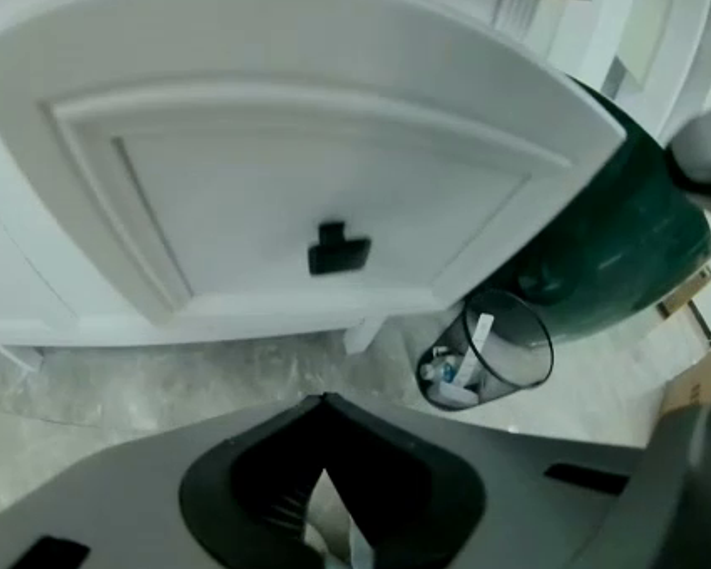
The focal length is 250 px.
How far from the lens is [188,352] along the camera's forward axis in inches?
20.08

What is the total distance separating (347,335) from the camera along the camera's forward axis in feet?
2.021

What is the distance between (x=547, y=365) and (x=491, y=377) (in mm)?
140

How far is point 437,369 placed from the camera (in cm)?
59.5

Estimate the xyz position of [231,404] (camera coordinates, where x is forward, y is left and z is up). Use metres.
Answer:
(0.479, 0.264, -0.265)

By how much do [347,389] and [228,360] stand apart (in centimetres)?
28.9

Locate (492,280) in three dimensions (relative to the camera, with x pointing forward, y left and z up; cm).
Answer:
(61.9, -35.2, 1.0)

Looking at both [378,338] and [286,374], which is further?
[378,338]

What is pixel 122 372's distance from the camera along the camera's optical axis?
427 millimetres

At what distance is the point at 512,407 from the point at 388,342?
40.4 centimetres

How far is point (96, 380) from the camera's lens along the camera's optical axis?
0.388m

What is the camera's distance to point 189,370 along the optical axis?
488 mm

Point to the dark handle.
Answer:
[340, 250]

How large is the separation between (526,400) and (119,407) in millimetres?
1054

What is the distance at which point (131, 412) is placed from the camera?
39.0cm

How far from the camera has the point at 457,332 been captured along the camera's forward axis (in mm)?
525
